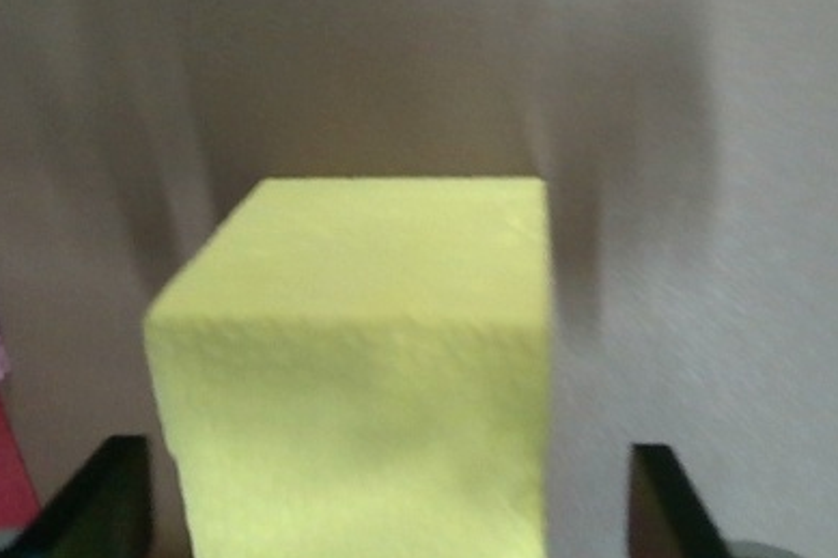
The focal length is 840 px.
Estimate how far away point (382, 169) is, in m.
0.173
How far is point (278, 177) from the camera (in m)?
0.176
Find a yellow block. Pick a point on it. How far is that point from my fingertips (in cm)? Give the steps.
Where the fingertips would meet: at (391, 488), depth: about 16.4 cm
Yellow block: at (347, 347), depth: about 11.4 cm
Forward = object depth - fingertip depth = 11.4 - 16.4 = -5.0 cm
Right of the fingertips: about -0.3 cm
Down from the fingertips: about -3.8 cm
Total distance = sqrt(forward^2 + right^2 + down^2) = sqrt((-5.0)^2 + (-0.3)^2 + (-3.8)^2) = 6.3 cm
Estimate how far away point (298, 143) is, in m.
0.173
